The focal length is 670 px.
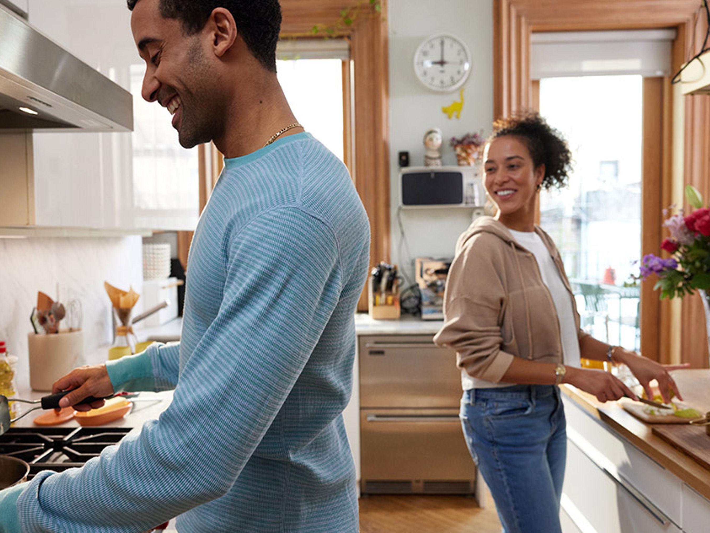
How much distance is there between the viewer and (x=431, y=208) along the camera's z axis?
384cm

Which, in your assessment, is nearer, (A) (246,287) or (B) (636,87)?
(A) (246,287)

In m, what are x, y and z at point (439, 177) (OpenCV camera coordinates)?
(0.45, -0.48, 3.64)

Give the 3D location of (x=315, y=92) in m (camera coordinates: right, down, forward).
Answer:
(-0.23, -1.01, 3.91)

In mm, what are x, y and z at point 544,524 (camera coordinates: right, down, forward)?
(465, 636, 1682)

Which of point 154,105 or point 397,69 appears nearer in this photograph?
point 154,105

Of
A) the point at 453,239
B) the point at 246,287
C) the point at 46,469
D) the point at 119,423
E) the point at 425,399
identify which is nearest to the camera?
the point at 246,287

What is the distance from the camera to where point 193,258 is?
34.0 inches

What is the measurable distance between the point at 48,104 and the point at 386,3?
2.85m

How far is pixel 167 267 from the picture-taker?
3.49m

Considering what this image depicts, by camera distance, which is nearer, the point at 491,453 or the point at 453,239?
the point at 491,453

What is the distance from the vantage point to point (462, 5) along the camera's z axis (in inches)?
147

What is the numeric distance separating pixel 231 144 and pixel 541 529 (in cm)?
128

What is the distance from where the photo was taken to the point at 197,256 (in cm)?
85

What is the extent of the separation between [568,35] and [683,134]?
32.0 inches

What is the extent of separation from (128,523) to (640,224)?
12.2 ft

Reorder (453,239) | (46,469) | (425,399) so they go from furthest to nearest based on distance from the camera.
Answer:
(453,239), (425,399), (46,469)

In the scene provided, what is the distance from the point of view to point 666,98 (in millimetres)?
3836

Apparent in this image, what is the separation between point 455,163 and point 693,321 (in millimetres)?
1533

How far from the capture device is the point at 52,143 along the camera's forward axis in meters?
1.58

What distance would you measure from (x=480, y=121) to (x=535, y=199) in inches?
72.1

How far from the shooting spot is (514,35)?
12.1 feet

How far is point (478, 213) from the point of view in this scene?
12.6 ft
